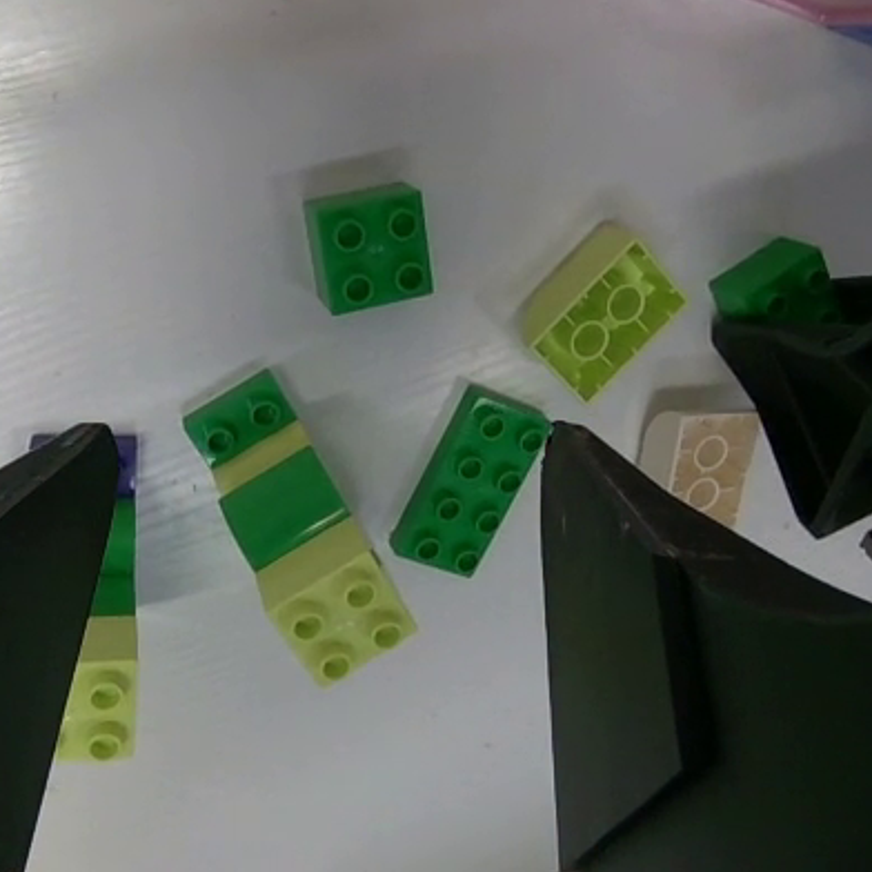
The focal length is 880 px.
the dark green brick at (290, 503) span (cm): 3.1
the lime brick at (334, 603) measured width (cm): 3.1
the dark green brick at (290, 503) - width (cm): 2.2
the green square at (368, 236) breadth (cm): 3.4
